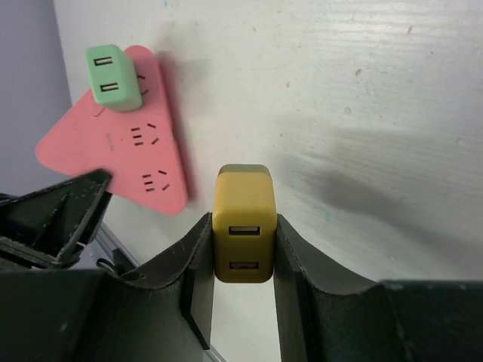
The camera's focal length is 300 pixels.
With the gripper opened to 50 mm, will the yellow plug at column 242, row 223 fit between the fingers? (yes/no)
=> Yes.
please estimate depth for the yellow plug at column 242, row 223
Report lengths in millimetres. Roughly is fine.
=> Around 118 mm.
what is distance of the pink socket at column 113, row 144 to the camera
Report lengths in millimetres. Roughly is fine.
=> Around 255 mm.
